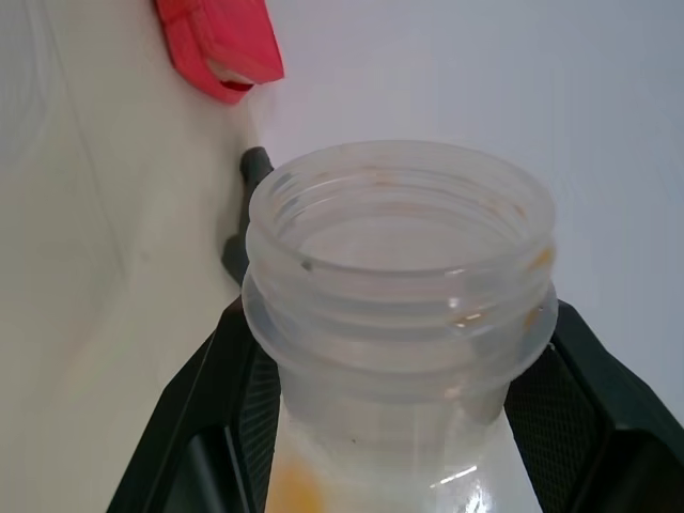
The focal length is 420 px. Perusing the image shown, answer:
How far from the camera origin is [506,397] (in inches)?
3.10

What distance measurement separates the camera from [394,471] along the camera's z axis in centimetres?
8.2

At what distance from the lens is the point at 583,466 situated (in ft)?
0.200

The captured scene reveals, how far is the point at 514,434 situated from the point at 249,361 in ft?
0.171

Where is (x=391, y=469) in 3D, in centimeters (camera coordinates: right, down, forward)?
(1.1, 4.2, 8.2)

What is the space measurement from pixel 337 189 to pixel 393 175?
12mm

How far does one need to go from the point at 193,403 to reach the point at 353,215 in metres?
0.047

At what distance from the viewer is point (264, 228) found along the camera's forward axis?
0.239 feet

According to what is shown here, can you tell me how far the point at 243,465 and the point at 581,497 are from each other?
2.00 inches

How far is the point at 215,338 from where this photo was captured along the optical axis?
0.070m

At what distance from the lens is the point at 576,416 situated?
6.2cm

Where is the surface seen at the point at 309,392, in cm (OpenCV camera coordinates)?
(-0.4, 2.2, 6.8)

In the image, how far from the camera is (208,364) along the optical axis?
0.065 meters

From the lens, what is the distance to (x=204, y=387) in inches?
2.45

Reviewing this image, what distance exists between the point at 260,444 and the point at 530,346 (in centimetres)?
4.7

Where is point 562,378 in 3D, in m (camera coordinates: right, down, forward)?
(0.036, 0.019, 0.065)

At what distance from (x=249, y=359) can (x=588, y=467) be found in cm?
5.3

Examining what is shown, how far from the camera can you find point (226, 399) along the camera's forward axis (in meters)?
0.060
